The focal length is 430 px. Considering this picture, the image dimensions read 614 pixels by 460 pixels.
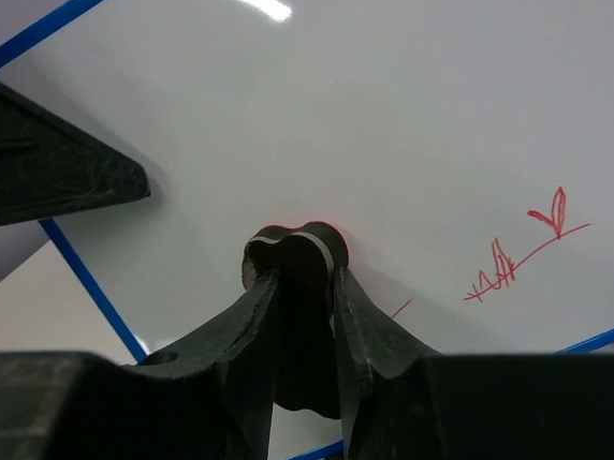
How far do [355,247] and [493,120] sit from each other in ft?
0.23

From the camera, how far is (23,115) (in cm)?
13.4

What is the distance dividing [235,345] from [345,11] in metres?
0.12

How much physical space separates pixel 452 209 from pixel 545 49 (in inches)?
2.54

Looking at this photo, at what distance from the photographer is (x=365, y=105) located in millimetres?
153

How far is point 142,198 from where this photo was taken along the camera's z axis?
0.508 ft

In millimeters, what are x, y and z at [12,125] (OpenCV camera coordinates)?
(-91, -32, 133)

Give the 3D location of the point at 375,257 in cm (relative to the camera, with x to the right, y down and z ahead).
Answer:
(2.7, 1.1, 16.9)

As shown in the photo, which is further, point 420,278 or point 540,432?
point 420,278

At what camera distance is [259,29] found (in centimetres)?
14.9

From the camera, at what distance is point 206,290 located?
0.587 feet

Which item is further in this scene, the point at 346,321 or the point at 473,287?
the point at 473,287

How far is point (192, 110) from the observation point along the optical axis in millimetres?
159

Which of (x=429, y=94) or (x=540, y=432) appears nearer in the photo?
(x=540, y=432)

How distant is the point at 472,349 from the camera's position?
0.570 feet

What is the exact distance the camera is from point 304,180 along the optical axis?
6.41 inches

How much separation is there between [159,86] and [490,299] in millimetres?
152

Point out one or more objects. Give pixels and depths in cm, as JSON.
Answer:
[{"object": "small dark eraser", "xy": [296, 245], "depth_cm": 14.7}, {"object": "whiteboard", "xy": [407, 124], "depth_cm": 15.4}]
